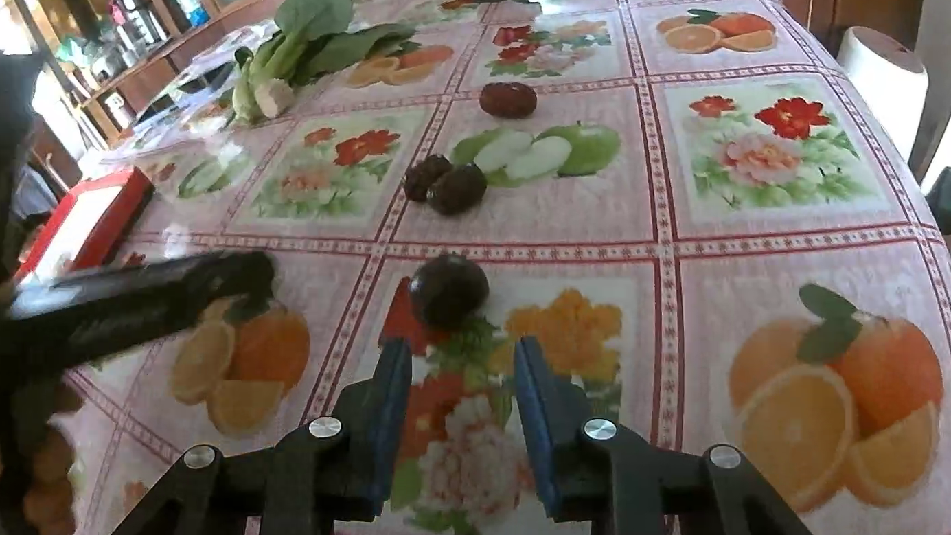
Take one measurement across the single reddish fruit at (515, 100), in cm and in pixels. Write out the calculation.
Physical size ≈ 3.3 cm
Endpoints: (478, 100), (537, 100)
Size in the image = 537 - 478 = 59 px
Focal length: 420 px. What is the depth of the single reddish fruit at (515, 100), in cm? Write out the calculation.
Distance = focal length × physical size / size in the image = 420 × 3.3 / 59 = 23.5 cm
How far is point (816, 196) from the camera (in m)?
0.13
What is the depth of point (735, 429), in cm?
9.5
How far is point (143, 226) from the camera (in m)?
0.28
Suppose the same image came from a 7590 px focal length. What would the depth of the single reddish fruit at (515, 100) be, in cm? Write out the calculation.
Distance = focal length × physical size / size in the image = 7590 × 3.3 / 59 = 424.5 cm
